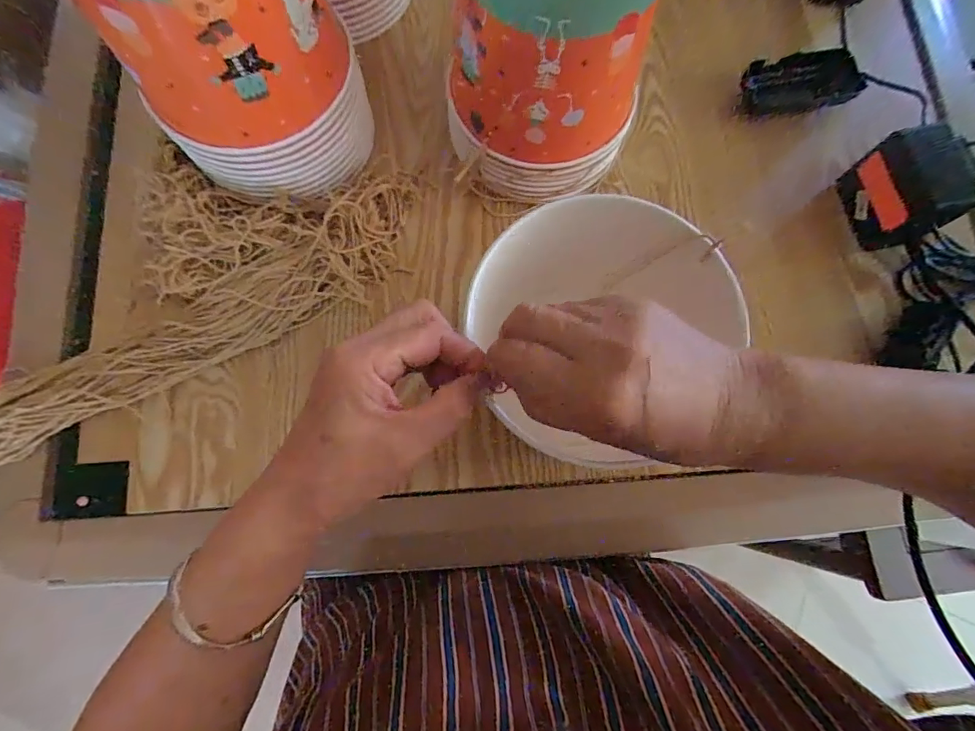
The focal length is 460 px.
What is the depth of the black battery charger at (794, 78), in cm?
45.4
